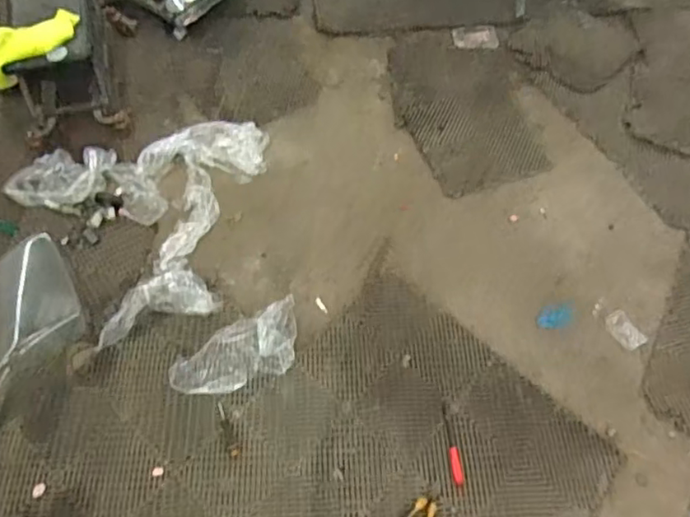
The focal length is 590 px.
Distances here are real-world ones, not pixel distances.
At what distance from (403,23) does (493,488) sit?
1789 mm

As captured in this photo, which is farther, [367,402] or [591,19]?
[591,19]

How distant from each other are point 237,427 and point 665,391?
1160mm

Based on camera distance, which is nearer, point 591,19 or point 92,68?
point 92,68

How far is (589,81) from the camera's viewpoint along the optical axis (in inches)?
86.58

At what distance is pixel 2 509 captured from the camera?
138.4cm

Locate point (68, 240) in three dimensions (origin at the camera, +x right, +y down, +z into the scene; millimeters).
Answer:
(-819, -53, 1754)

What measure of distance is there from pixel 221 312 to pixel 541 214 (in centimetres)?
105.8

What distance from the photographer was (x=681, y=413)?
62.73 inches

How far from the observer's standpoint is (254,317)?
5.483ft

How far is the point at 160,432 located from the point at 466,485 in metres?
0.771

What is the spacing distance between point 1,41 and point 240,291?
1001 millimetres

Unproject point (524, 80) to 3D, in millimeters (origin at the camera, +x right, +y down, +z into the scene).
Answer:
(678, -672, 2220)

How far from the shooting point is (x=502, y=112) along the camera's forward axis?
2.023m

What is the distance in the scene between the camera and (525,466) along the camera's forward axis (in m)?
1.476

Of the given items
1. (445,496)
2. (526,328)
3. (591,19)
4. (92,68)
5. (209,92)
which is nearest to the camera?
(445,496)

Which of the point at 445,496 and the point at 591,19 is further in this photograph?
the point at 591,19

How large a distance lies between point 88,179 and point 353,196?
83.1cm

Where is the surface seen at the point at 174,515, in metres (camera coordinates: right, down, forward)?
(-0.400, 0.602, 1.393)

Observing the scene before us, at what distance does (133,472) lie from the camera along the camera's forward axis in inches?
56.80

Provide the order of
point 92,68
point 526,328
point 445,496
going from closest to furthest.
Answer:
1. point 445,496
2. point 526,328
3. point 92,68

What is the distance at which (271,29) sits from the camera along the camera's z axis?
2328 mm

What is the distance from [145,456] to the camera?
146.2 cm
